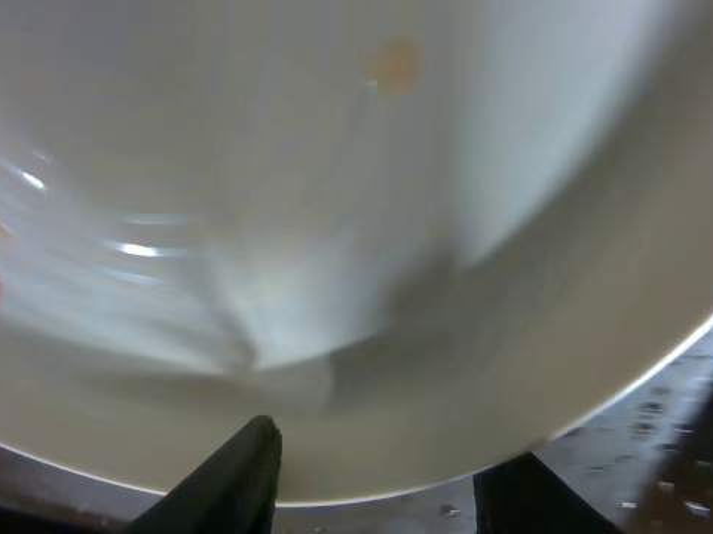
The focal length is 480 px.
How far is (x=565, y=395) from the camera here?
0.280 feet

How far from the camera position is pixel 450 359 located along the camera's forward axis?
95 millimetres

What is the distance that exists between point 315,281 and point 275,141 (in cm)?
2.9

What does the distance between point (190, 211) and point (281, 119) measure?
29mm

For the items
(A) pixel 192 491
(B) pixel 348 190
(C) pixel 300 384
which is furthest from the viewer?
(C) pixel 300 384

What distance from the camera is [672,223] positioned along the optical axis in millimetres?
74

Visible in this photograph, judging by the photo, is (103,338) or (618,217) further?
(103,338)

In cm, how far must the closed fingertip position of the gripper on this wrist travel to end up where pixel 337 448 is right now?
0.9

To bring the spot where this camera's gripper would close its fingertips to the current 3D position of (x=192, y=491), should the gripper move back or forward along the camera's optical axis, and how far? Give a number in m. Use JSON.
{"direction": "back", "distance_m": 0.030}

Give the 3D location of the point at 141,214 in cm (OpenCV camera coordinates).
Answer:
(-4.4, -1.1, 10.1)

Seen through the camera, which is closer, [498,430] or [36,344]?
[498,430]

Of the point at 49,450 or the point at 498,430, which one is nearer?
the point at 498,430

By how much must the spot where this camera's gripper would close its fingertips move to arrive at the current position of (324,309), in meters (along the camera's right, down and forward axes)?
(-0.010, -0.026, 0.005)

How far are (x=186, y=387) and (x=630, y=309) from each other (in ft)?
0.319

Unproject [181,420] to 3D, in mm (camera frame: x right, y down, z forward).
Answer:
(-42, 37, 118)

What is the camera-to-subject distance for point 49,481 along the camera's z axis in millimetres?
166

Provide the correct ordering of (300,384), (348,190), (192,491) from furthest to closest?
(300,384) → (348,190) → (192,491)

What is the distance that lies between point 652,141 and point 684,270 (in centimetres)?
2.1

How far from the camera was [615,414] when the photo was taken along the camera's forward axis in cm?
9.9

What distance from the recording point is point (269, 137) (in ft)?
0.278

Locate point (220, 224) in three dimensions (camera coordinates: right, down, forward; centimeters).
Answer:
(-2.7, -0.8, 9.7)

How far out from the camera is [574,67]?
2.66 inches

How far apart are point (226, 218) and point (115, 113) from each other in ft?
0.090

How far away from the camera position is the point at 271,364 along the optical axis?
0.109m

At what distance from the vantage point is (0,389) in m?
0.124

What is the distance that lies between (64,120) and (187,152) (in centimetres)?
2.4

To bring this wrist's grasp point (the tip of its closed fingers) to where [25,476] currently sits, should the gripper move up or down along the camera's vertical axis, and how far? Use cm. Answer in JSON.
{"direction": "down", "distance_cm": 3.8}
